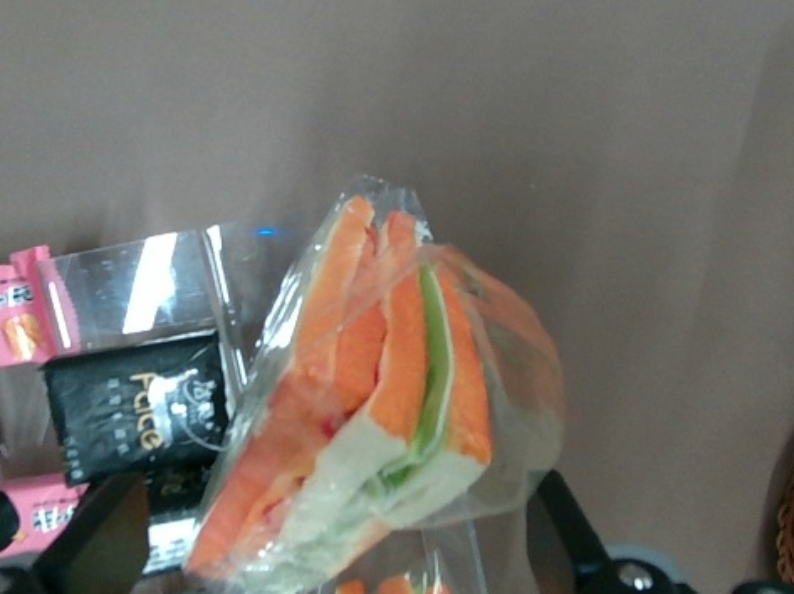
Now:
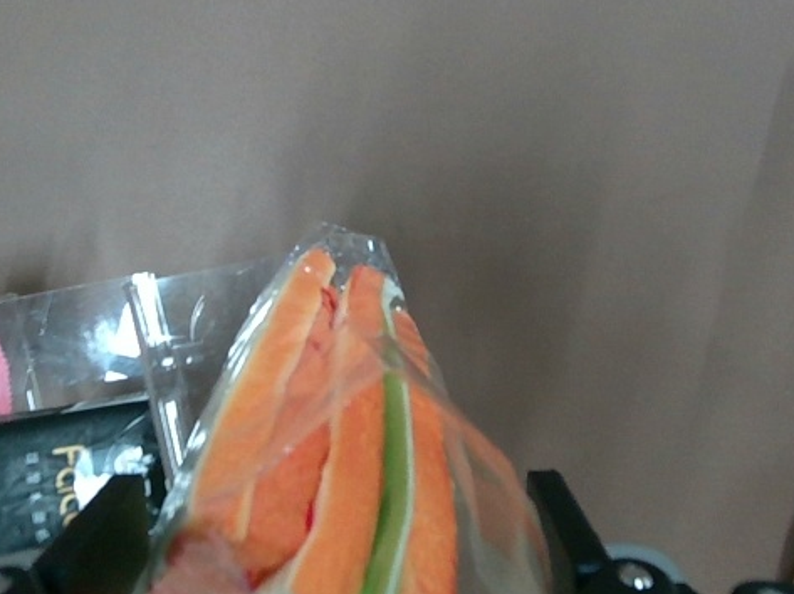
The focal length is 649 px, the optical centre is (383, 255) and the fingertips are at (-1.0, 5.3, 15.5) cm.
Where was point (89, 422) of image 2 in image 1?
[160, 352]
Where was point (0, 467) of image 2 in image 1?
[87, 390]
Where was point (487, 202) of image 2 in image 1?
[493, 178]
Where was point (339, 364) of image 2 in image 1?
[386, 276]
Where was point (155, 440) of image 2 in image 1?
[218, 367]
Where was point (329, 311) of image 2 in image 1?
[373, 244]
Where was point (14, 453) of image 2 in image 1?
[98, 379]
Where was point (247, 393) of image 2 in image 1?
[322, 290]
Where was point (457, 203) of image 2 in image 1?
[466, 178]
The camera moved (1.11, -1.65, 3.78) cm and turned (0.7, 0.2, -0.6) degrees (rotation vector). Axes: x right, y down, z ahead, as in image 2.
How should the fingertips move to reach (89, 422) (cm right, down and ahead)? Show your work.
Match in image 1: (160, 352)
Lens distortion: small
With the camera's turn undone = (160, 352) rotated by (-0.7, -0.2, 0.6) degrees = (156, 358)
Disparity in x = 156 - 89 = 67 px
Pixels from centre = 156 - 383 = -227 px
Depth = (focal length * move right - pixels from centre * move ahead) / disparity = (649 * 1.11 - (-227) * 3.78) / 67 = (720.39 - (-858.06)) / 67 = 1578.45 / 67 = 23.6 cm
Right of the camera = (x - centre x) * depth / focal length = (89 - 383) * 23.6 / 649 = -10.7 cm
Down from the camera = (y - centre y) * depth / focal length = (422 - 255) * 23.6 / 649 = 6.1 cm
From the fingertips = (right, down, depth) - fingertips = (-10.7, 6.1, 23.6) - (-1.0, 5.3, 15.5) = (-9.7, 0.8, 8.1) cm
If I closed now, would that point be between the fingertips? no
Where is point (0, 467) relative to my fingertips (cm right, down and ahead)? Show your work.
Match in image 1: (87, 390)
Lens distortion: small
With the camera's turn undone = (87, 390) rotated by (-0.7, -0.2, 0.6) degrees = (82, 395)
Disparity in x = 82 - 0 = 82 px
Pixels from centre = 82 - 383 = -301 px
Depth = (focal length * move right - pixels from centre * move ahead) / disparity = (649 * 1.11 - (-301) * 3.78) / 82 = (720.39 - (-1137.78)) / 82 = 1858.17 / 82 = 22.7 cm
Right of the camera = (x - centre x) * depth / focal length = (0 - 383) * 22.7 / 649 = -13.4 cm
Down from the camera = (y - centre y) * depth / focal length = (467 - 255) * 22.7 / 649 = 7.4 cm
From the fingertips = (right, down, depth) - fingertips = (-13.4, 7.4, 22.7) - (-1.0, 5.3, 15.5) = (-12.4, 2.1, 7.2) cm
If I closed now, would that point be between the fingertips? no
